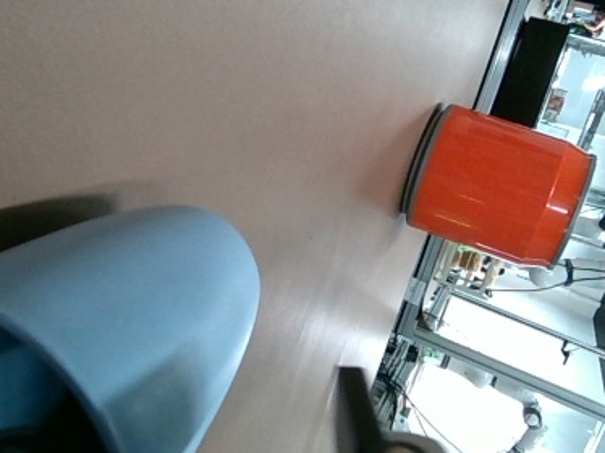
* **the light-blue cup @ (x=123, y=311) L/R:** Left.
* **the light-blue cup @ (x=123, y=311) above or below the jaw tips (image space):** Above.
